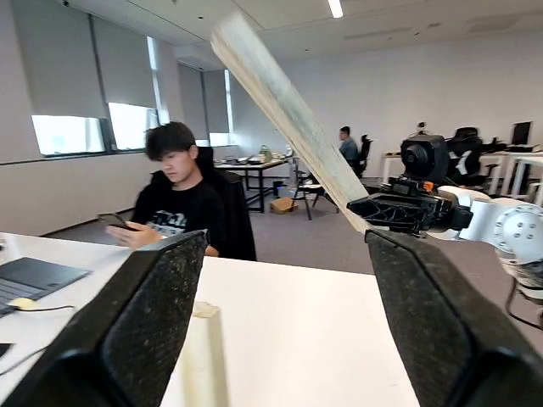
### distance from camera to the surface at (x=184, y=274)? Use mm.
79 millimeters.

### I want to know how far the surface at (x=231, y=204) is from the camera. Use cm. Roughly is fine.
Approximately 107 centimeters.

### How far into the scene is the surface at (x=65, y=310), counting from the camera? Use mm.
That's 561 millimeters.

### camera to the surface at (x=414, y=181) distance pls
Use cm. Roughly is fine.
It's about 31 centimeters away.

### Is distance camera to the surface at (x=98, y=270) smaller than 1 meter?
Yes.

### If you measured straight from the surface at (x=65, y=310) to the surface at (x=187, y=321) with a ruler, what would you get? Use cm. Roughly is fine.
67 centimeters or so.

